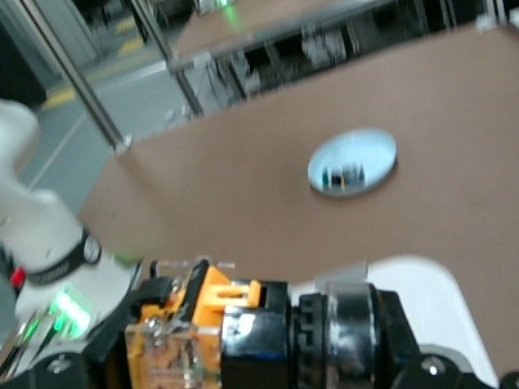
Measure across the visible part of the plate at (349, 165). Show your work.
Physical span ≈ 18.4 cm
Edge pixels: (308, 178), (396, 148)
Span in the image = √((396 - 308)² + (178 - 148)²) = 93 px
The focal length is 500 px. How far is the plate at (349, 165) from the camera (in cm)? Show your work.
Depth = focal length · physical span / span in the image = 500 · 18.4 / 93 = 98.9 cm
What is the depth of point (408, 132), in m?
1.046
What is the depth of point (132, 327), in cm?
13.0
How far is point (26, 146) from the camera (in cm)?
80.3
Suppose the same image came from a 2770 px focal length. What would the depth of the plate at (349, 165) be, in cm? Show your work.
Depth = focal length · physical span / span in the image = 2770 · 18.4 / 93 = 548.0 cm
